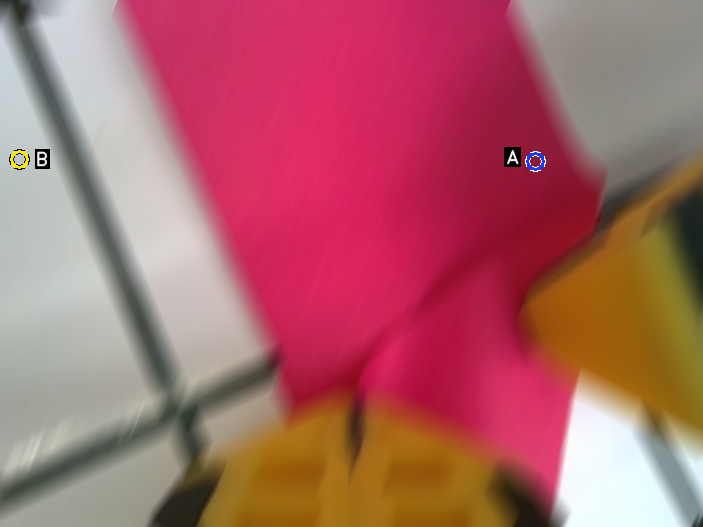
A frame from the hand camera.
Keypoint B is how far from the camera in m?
0.094 m.
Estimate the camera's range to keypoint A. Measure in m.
0.114 m.
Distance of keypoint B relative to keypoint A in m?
0.123 m.
